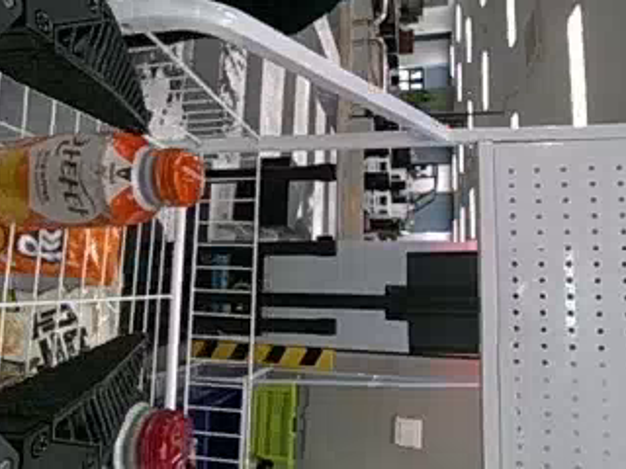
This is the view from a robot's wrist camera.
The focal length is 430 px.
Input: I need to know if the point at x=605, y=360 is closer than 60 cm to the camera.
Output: yes
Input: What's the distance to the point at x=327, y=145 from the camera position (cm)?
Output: The point at x=327, y=145 sits about 46.5 cm away.
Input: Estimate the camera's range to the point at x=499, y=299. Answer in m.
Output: 0.421 m, roughly.
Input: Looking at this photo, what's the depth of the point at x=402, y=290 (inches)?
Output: That's 52.3 in.
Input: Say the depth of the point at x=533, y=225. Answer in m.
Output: 0.422 m, roughly.
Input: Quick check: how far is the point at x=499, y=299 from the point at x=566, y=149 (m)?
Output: roughly 0.166 m
